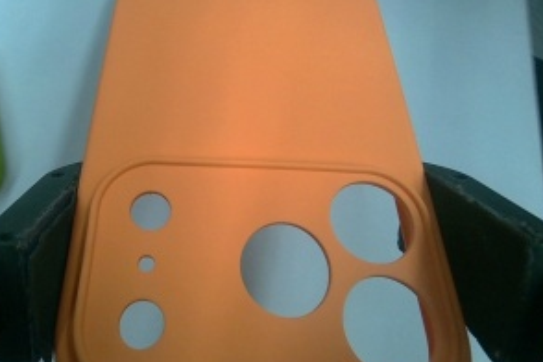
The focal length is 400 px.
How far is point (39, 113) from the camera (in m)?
0.174
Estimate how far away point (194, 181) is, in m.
0.078
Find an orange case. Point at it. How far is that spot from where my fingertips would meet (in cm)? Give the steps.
Where the fingertips would meet: at (250, 185), depth ≈ 11.4 cm
Orange case: at (250, 113), depth ≈ 8.5 cm
Ahead = object depth - fingertip depth = 8.5 - 11.4 = -2.9 cm
Right of the fingertips ≈ -0.2 cm
Down from the fingertips ≈ -1.7 cm
Distance = √(ahead² + right² + down²) = √((-2.9)² + (-0.2)² + (-1.7)²) = 3.4 cm
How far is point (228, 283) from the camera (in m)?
0.072
